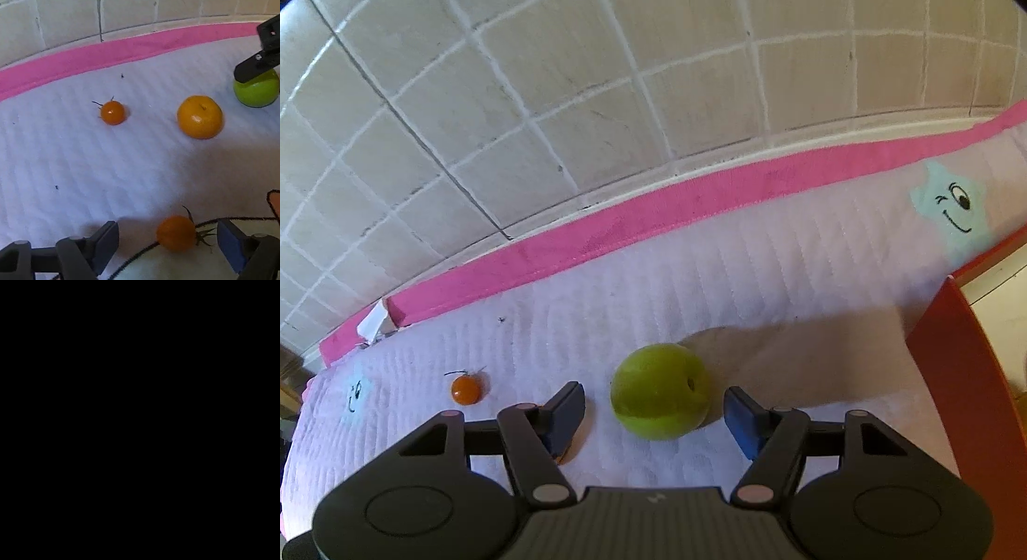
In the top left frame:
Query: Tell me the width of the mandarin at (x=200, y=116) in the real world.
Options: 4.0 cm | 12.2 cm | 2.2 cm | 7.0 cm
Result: 4.0 cm
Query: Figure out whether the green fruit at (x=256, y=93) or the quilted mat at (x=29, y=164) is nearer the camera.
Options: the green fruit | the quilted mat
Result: the quilted mat
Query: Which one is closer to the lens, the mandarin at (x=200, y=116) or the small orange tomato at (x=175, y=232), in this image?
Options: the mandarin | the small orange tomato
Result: the small orange tomato
